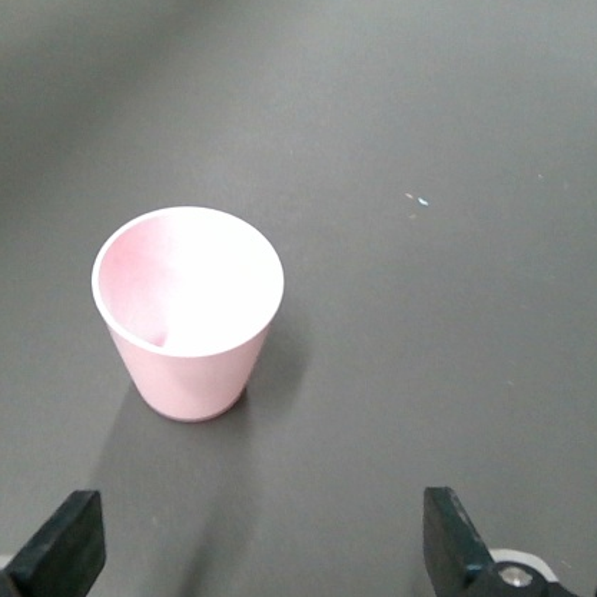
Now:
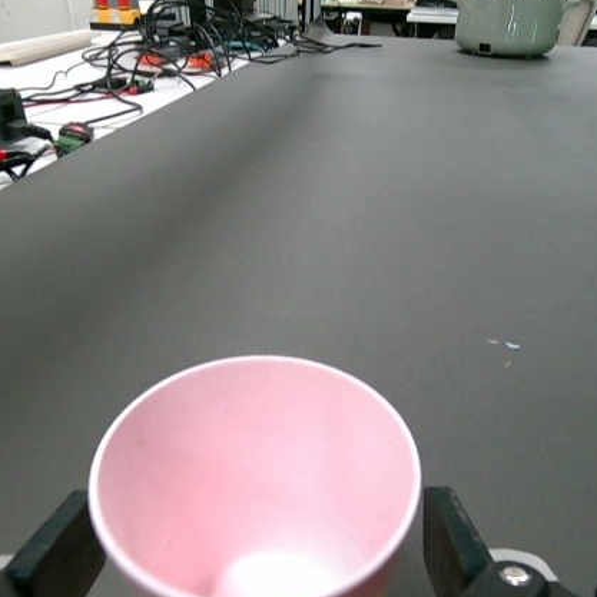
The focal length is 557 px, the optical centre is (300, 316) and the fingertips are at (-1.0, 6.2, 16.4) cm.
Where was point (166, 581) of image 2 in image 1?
[138, 334]
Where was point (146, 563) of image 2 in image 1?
[123, 322]
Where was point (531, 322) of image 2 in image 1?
[446, 184]
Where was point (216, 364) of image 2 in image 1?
[180, 205]
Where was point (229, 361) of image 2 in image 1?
[188, 204]
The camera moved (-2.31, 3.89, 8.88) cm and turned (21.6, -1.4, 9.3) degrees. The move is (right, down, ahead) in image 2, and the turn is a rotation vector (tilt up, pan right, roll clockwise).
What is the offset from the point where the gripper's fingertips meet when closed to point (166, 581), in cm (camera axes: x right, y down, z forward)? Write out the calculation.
Match in image 1: (138, 334)
Lens distortion: small
Without the rotation = (138, 334) rotated by (-21.6, 1.4, -9.3) degrees = (161, 584)
Parallax in x = 161 − 166 = -5 px, too small to triangulate
Estimated depth ≈ 15.8 cm
Right of the camera = (x − centre x) × depth ÷ focal length = (166 − 300) × 15.8 ÷ 557 = -3.8 cm
Down from the camera = (y − centre y) × depth ÷ focal length = (581 − 316) × 15.8 ÷ 557 = 7.5 cm
From the fingertips = (right, down, depth) − fingertips = (-3.8, 7.5, 15.8) − (-1.0, 6.2, 16.4) = (-2.8, 1.3, -0.6) cm
Between the fingers? maybe
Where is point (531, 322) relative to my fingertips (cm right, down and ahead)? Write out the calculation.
Match in image 1: (446, 184)
Lens distortion: small
Without the rotation = (446, 184) rotated by (-21.6, 1.4, -9.3) degrees = (451, 373)
Parallax in x = 451 − 531 = -80 px
Pixels from centre = 451 − 300 = 151 px
Depth = (focal length × move right − pixels from centre × move ahead) ÷ parallax = (557 × (-2.31) − 151 × 8.88) ÷ (-80) = (-1286.67 − 1340.88) ÷ (-80) = -2627.55 ÷ (-80) = 32.8 cm
Right of the camera = (x − centre x) × depth ÷ focal length = (531 − 300) × 32.8 ÷ 557 = 13.6 cm
Down from the camera = (y − centre y) × depth ÷ focal length = (322 − 316) × 32.8 ÷ 557 = 0.4 cm
From the fingertips = (right, down, depth) − fingertips = (13.6, 0.4, 32.8) − (-1.0, 6.2, 16.4) = (14.6, -5.8, 16.4) cm
Between the fingers? no
